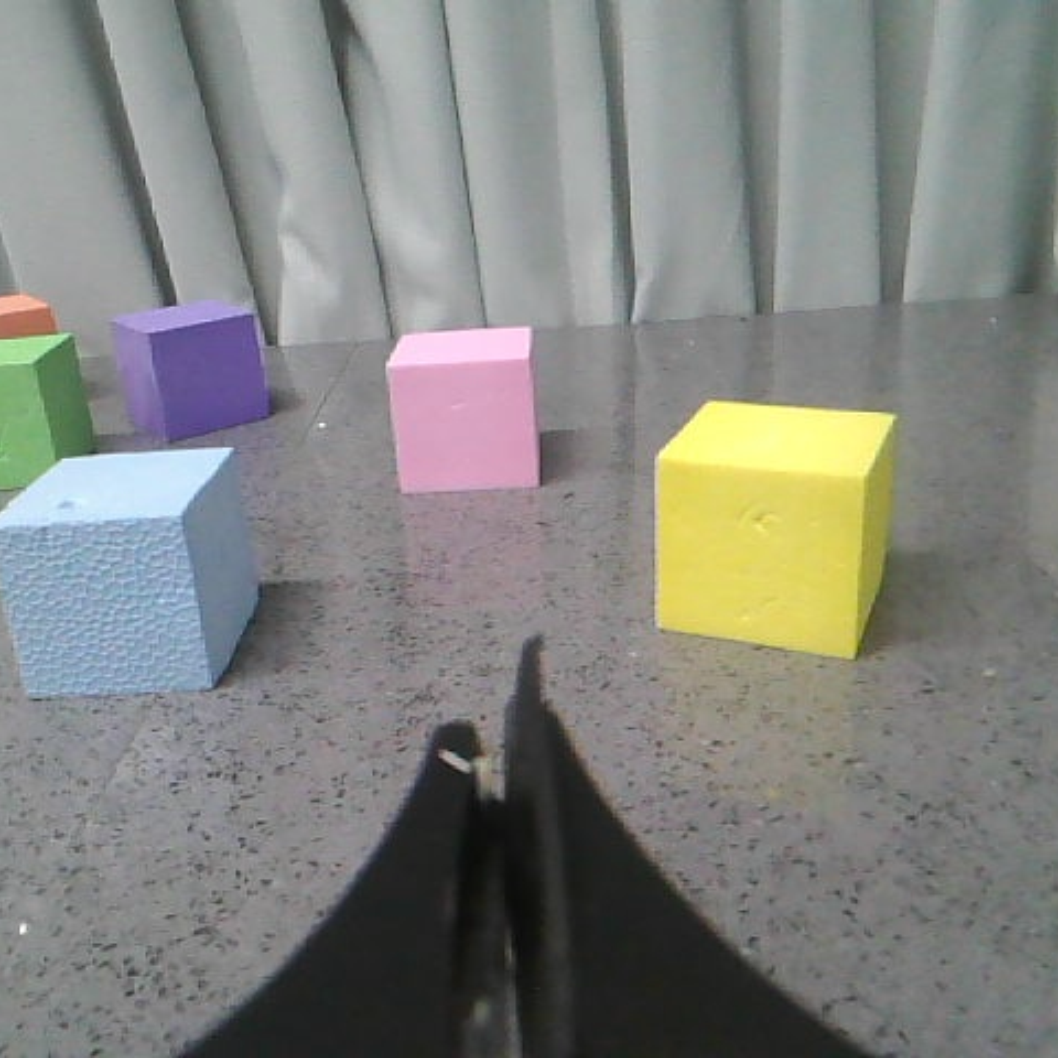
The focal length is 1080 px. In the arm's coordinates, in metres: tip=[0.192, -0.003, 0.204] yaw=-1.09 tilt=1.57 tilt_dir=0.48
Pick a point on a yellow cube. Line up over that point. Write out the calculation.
Yellow cube: at (774, 494)
Where the gripper would land: below the picture
Offset right in the picture ~ 0.077 m
Offset up in the picture ~ 0.202 m
Picture right, in the arm's axes = (cos(yaw), sin(yaw)) = (cos(-1.09), sin(-1.09)) = (0.462, -0.887)
Picture up, in the arm's axes = (-sin(yaw), cos(yaw)) = (0.887, 0.462)
Move = offset right * picture right + offset up * picture up = 0.077 * (0.462, -0.887) + 0.202 * (0.887, 0.462) = (0.215, 0.025) m
Target = tip + move = (0.192, -0.003) + (0.215, 0.025) = (0.407, 0.022) m
Length of the move = sqrt(0.215**2 + 0.025**2) = 0.216 m
Lined up to begin with (within 0.02 m)? 0.216 >= 0.02, so no
